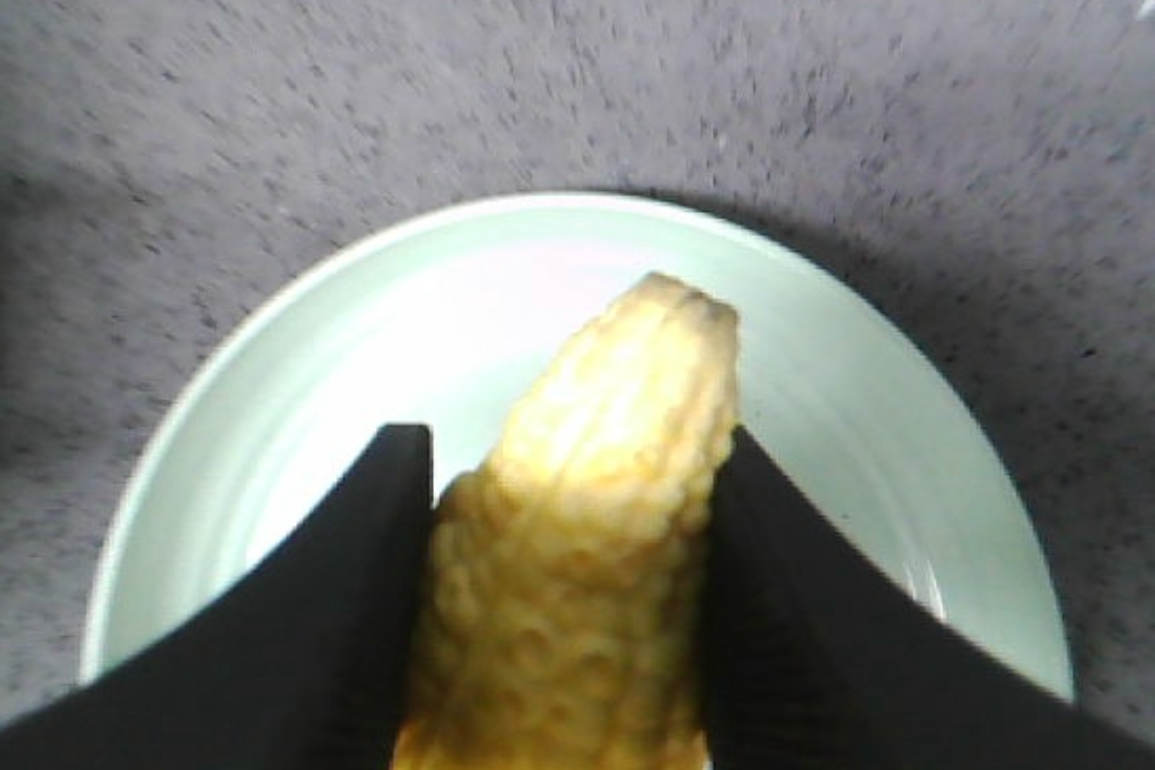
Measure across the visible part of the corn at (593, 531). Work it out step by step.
Real span ≈ 2.5 cm
Edges: (436, 517), (702, 542)
Span in the image = sqrt((702 - 436)^2 + (542 - 517)^2) = 267 px
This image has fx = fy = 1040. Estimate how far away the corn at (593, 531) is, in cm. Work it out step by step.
Depth = focal length * real span / span in the image = 1040 * 2.5 / 267 = 9.7 cm
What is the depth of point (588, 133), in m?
0.24
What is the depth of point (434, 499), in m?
0.11
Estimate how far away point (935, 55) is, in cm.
24.1
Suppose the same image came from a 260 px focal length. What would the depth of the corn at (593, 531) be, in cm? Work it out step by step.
Depth = focal length * real span / span in the image = 260 * 2.5 / 267 = 2.4 cm
